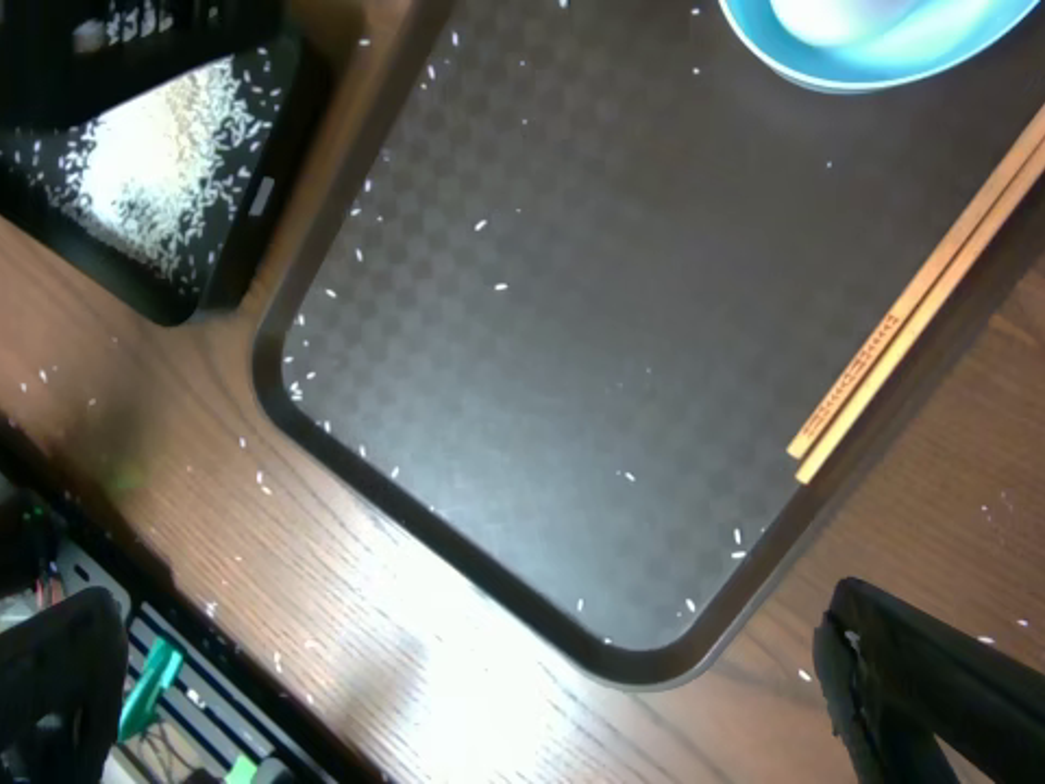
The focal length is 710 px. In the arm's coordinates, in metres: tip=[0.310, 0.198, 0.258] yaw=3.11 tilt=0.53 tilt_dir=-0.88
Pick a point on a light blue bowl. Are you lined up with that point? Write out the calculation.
Light blue bowl: pixel (948, 31)
Spot straight below the gripper: (658, 440)
Gap right in the picture ≈ 0.108 m
Gap up in the picture ≈ 0.163 m
Picture right, in the arm's axes = (cos(yaw), sin(yaw)) = (cos(3.11), sin(3.11)) = (-1.000, 0.032)
Picture up, in the arm's axes = (-sin(yaw), cos(yaw)) = (-0.032, -1.000)
Move = gap right * picture right + gap up * picture up = 0.108 * (-1.000, 0.032) + 0.163 * (-0.032, -1.000) = (-0.113, -0.160) m
New position = tip + move = (0.310, 0.198) + (-0.113, -0.160) = (0.197, 0.038) m
Distance to move = sqrt((-0.113)^2 + (-0.160)^2) = 0.196 m
Lined up (within 0.02 m)? 0.196 >= 0.02, so no
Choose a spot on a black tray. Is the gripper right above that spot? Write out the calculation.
Black tray: pixel (706, 210)
Spot straight below the gripper: (658, 440)
Gap right in the picture ≈ 0.021 m
Gap up in the picture ≈ 0.109 m
Picture right, in the arm's axes = (cos(yaw), sin(yaw)) = (cos(3.11), sin(3.11)) = (-1.000, 0.032)
Picture up, in the arm's axes = (-sin(yaw), cos(yaw)) = (-0.032, -1.000)
Move = gap right * picture right + gap up * picture up = 0.021 * (-1.000, 0.032) + 0.109 * (-0.032, -1.000) = (-0.024, -0.108) m
New position = tip + move = (0.310, 0.198) + (-0.024, -0.108) = (0.286, 0.090) m
Distance to move = sqrt((-0.024)^2 + (-0.108)^2) = 0.111 m
Lined up (within 0.02 m)? 0.111 >= 0.02, so no
